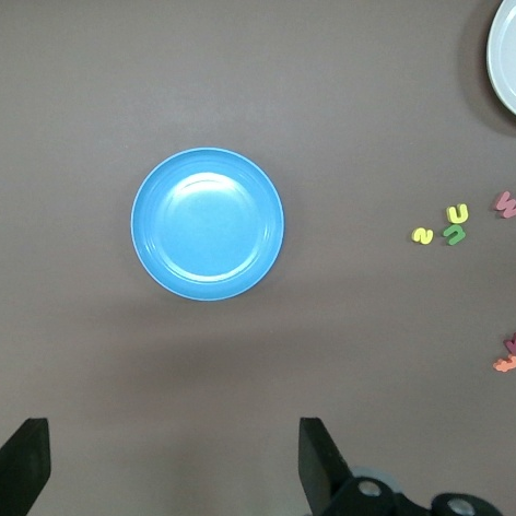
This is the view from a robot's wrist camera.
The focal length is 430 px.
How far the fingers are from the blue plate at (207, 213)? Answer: 0.422 metres.
